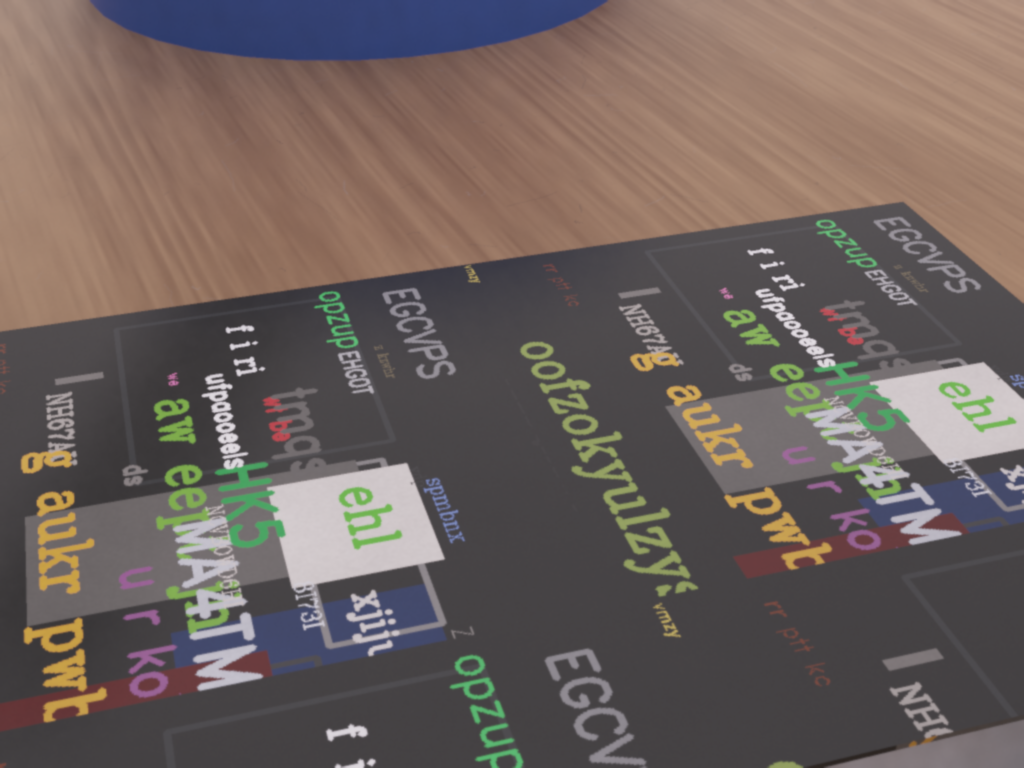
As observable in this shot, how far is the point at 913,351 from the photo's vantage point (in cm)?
27.6

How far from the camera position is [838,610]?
21.5 cm

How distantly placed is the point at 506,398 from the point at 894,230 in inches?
4.20

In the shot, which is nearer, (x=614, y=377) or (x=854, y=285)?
(x=614, y=377)

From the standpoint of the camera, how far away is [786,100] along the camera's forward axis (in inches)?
16.51

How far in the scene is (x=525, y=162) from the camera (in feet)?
1.263

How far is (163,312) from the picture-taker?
29.0cm

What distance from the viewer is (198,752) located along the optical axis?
0.633 ft

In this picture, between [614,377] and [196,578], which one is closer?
[196,578]

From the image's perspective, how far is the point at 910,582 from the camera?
0.220m

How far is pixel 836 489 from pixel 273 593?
0.093m

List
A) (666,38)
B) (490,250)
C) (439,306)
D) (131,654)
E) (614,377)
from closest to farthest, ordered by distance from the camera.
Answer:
(131,654) < (614,377) < (439,306) < (490,250) < (666,38)

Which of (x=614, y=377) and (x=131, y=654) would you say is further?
(x=614, y=377)

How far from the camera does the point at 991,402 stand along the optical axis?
0.857 ft

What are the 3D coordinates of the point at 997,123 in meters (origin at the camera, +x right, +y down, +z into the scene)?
(0.134, -0.072, 0.404)

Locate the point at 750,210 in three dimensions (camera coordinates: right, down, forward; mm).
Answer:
(59, -43, 360)

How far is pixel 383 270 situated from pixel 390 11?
137 millimetres

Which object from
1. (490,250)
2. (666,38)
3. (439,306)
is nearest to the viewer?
(439,306)

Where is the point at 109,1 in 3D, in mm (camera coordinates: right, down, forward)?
(-131, -125, 476)

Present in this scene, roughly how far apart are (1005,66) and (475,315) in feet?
0.766

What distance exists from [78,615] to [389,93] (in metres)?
0.243

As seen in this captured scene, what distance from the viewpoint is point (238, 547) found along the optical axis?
228 mm
